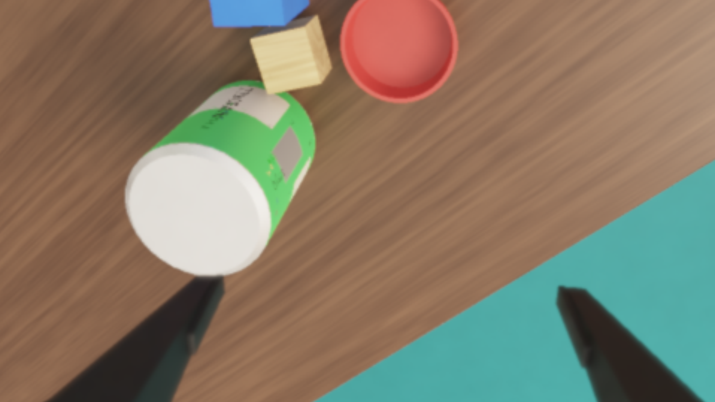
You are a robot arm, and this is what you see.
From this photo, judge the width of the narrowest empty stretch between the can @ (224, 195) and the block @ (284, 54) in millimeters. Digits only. 5
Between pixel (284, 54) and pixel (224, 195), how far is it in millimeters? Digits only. 93
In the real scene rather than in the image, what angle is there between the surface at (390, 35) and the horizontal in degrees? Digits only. 0
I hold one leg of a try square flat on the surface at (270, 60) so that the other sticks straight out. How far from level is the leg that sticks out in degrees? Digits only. 90
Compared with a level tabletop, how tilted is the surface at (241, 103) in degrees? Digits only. 90
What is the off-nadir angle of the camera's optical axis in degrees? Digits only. 29
